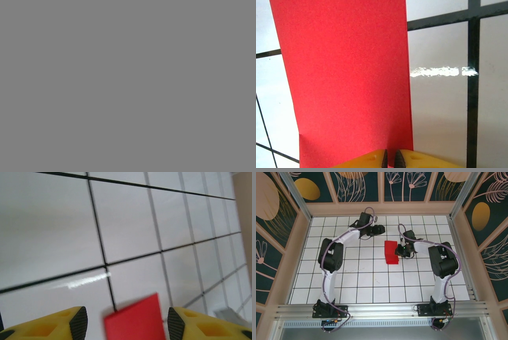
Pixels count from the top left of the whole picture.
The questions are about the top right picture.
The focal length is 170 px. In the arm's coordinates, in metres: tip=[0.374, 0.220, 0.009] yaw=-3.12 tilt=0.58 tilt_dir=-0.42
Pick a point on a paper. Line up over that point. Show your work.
Paper: pixel (345, 77)
Where the gripper would land: (394, 157)
Gap right in the picture ≈ -0.031 m
Gap up in the picture ≈ 0.044 m
Picture right, in the arm's axes = (cos(yaw), sin(yaw)) = (cos(-3.12), sin(-3.12)) = (-1.000, -0.022)
Picture up, in the arm's axes = (-sin(yaw), cos(yaw)) = (0.022, -1.000)
Move = gap right × picture right + gap up × picture up = -0.031 × (-1.000, -0.022) + 0.044 × (0.022, -1.000) = (0.032, -0.043) m
Goal = tip + move = (0.374, 0.220) + (0.032, -0.043) = (0.406, 0.177) m
Distance to move = √(0.032² + (-0.043)²) = 0.054 m
Lined up already (within 0.02 m)? 0.054 ≥ 0.02, so no
